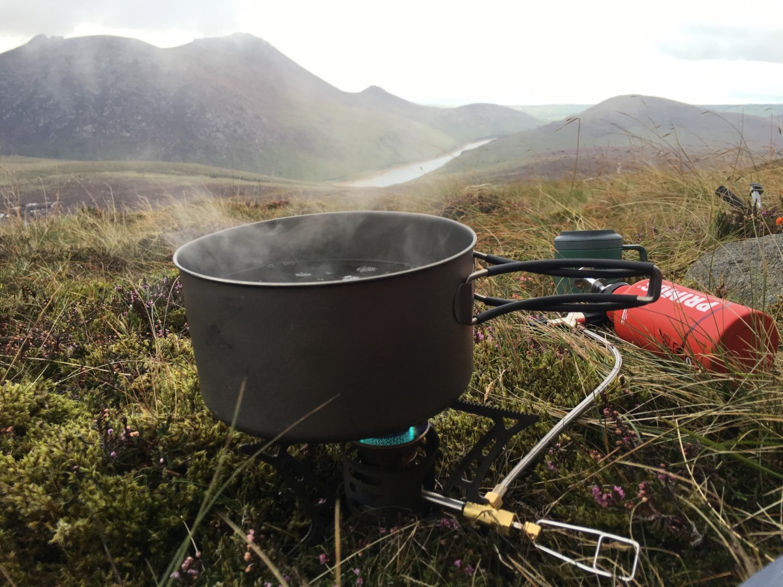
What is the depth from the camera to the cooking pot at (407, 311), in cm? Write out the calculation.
Edge pixels: (194, 348), (659, 281)
Physical span parallel to the image plane ≈ 27.9 cm
Apparent span = √((659 - 194)² + (348 - 281)²) = 470 px
Focal length ≈ 650 px
Distance = focal length × physical span / apparent span = 650 × 27.9 / 470 = 38.6 cm
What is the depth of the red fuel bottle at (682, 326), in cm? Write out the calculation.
Edge pixels: (606, 312), (772, 365)
Physical span parallel to the image plane ≈ 15.5 cm
Apparent span = √((772 - 606)² + (365 - 312)²) = 174 px
Distance = focal length × physical span / apparent span = 650 × 15.5 / 174 = 57.9 cm
